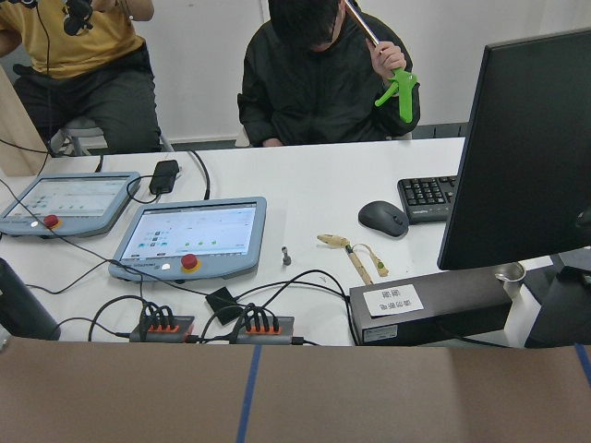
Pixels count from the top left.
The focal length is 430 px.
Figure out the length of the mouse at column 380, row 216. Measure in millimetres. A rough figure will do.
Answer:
about 100 mm
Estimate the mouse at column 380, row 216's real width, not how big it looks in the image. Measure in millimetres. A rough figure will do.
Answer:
about 61 mm
